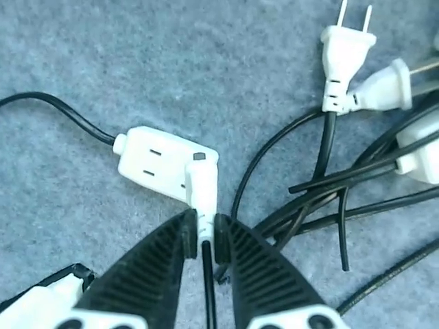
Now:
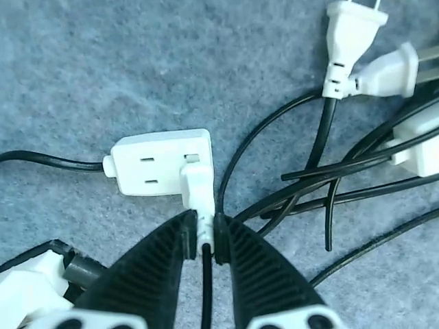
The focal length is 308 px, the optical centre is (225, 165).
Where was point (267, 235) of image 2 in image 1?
hidden
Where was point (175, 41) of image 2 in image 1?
[190, 73]
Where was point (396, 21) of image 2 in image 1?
[386, 44]
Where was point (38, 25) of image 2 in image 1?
[78, 66]
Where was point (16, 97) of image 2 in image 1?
[55, 127]
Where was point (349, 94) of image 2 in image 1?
[350, 110]
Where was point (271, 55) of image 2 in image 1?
[275, 80]
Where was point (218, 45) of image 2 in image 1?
[227, 74]
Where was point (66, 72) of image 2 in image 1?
[98, 104]
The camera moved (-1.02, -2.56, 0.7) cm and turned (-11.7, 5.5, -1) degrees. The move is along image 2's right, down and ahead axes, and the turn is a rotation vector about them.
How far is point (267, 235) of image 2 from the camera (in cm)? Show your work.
Same point in image 1: hidden, so can't triangulate
Depth ~ 19.4 cm
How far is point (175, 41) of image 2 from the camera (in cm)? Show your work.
Same point in image 1: (190, 73)
Lens distortion: small
Corrected for the turn = (190, 73) rotated by (11.7, -5.5, 1) degrees = (157, -4)
Shift in y = -4 - 41 = -45 px
Pixels from centre = -4 - 165 = -169 px
Depth = (focal length * move down - pixels from centre * move ahead) / shift = (308 * (-2.56) - (-169) * 0.7) / (-45) = (-788.48 - (-118.3)) / (-45) = -670.18 / (-45) = 14.9 cm
